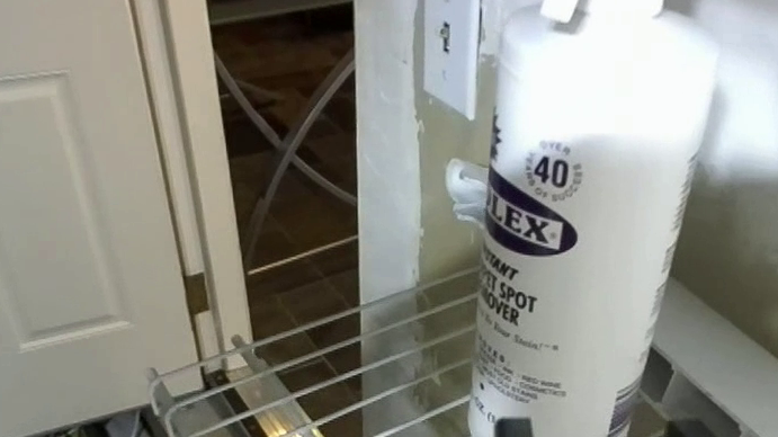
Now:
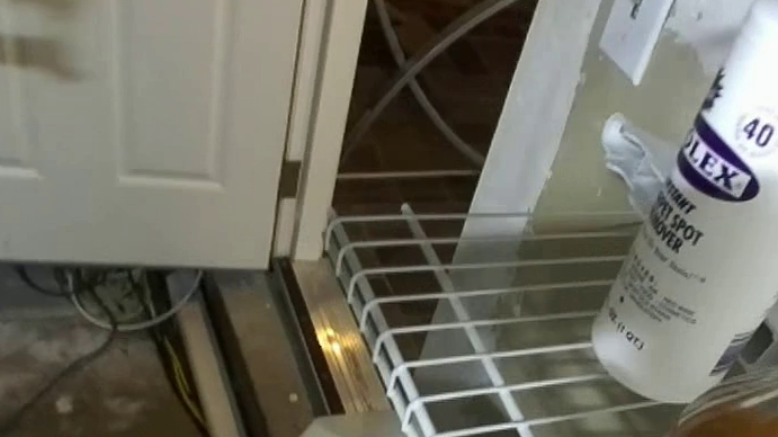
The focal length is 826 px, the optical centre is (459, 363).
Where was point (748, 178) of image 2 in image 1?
[560, 225]
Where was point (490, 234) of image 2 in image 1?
[387, 306]
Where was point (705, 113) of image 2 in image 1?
[493, 163]
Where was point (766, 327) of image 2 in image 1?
[659, 360]
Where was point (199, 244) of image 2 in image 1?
[124, 386]
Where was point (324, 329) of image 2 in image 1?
[276, 431]
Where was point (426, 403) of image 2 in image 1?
out of view
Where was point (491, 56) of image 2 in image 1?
hidden
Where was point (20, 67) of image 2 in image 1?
out of view
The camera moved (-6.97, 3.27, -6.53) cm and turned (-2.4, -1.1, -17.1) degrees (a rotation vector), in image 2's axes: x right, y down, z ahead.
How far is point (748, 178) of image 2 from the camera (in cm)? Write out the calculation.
Match in image 1: (560, 225)
Lens distortion: small
Without the rotation = (560, 225) rotated by (2.4, 1.1, 17.1) degrees = (618, 228)
Disparity in x = 618 - 748 = -130 px
Pixels from centre = 618 - 459 = 159 px
Depth = (focal length * move right - pixels from centre * move ahead) / disparity = (826 * (-6.97) - 159 * (-6.53)) / (-130) = (-5757.22 - (-1038.27)) / (-130) = -4718.95 / (-130) = 36.3 cm
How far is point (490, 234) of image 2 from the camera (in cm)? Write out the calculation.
Match in image 1: (387, 306)
Lens distortion: small
Without the rotation = (387, 306) rotated by (2.4, 1.1, 17.1) degrees = (428, 255)
Disparity in x = 428 - 490 = -62 px
Pixels from centre = 428 - 459 = -31 px
Depth = (focal length * move right - pixels from centre * move ahead) / disparity = (826 * (-6.97) - (-31) * (-6.53)) / (-62) = (-5757.22 - 202.43) / (-62) = -5959.65 / (-62) = 96.1 cm
